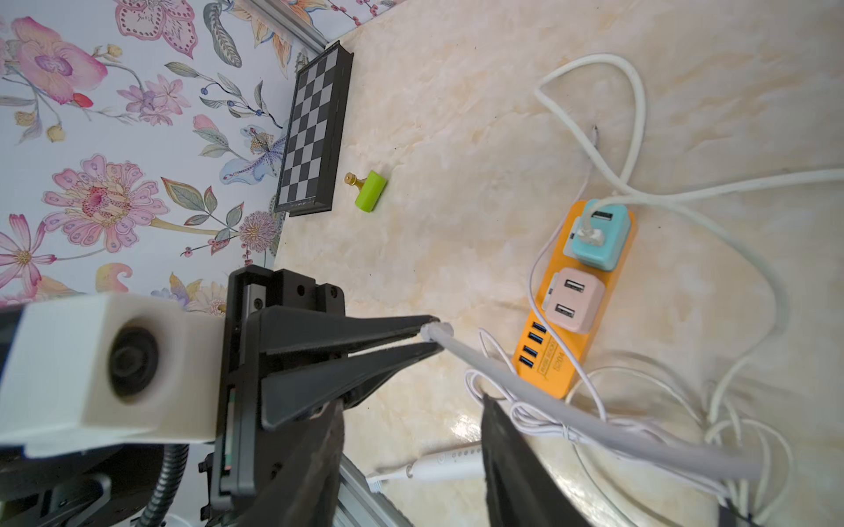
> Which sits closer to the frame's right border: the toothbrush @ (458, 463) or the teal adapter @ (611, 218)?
the teal adapter
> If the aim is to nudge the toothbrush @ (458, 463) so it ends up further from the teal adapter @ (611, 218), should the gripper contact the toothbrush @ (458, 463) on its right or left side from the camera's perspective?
right
